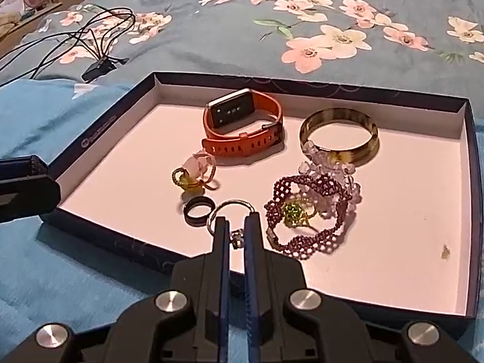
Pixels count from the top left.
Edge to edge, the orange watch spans 0.067 metres.
